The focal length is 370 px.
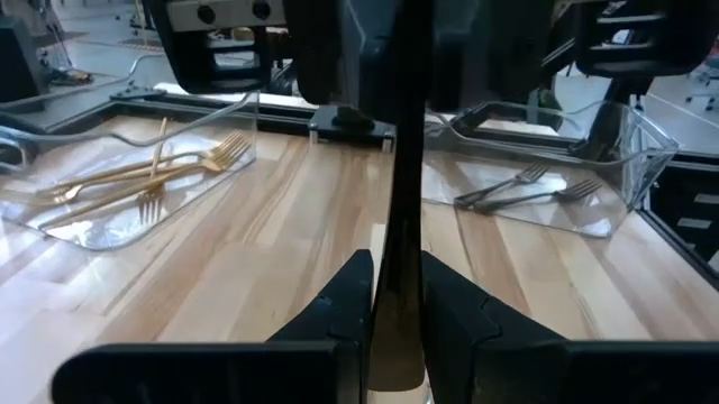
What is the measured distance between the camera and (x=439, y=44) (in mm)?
63

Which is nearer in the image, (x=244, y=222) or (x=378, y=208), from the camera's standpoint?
(x=244, y=222)

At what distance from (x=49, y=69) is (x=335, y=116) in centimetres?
387.9

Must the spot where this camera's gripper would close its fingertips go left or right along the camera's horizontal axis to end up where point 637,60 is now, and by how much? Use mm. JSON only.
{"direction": "right", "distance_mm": 85}

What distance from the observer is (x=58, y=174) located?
38.3cm

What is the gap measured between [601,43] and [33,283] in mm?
380

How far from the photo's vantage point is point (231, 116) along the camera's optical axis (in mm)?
411

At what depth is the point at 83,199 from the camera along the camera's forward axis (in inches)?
14.02

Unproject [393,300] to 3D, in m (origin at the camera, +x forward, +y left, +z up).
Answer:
(0.083, -0.007, -0.022)

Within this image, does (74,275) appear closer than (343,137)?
Yes

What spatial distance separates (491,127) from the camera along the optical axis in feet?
1.781

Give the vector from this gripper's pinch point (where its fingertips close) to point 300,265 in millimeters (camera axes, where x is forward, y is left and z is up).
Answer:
(203, 63, -33)

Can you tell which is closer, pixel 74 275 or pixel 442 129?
pixel 74 275

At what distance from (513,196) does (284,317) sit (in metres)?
0.312

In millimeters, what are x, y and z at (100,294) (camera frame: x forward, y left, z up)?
(267, 194, -66)

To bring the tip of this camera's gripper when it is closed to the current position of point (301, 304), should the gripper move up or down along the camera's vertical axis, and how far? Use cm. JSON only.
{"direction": "down", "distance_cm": 5.7}

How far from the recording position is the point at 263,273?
0.987 ft

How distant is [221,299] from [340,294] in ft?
0.752

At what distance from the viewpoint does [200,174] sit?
42.6cm

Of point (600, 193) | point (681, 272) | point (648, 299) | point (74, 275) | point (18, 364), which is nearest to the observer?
point (18, 364)

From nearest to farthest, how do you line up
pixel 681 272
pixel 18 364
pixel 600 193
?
pixel 18 364
pixel 681 272
pixel 600 193

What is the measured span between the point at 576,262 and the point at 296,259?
268 mm

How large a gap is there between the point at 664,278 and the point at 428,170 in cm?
25.8

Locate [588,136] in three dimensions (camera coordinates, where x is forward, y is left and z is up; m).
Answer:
(0.504, -0.316, 0.096)

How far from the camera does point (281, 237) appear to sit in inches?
13.52

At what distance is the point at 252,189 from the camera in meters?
0.413

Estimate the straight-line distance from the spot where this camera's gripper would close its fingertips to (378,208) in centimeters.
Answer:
29.1
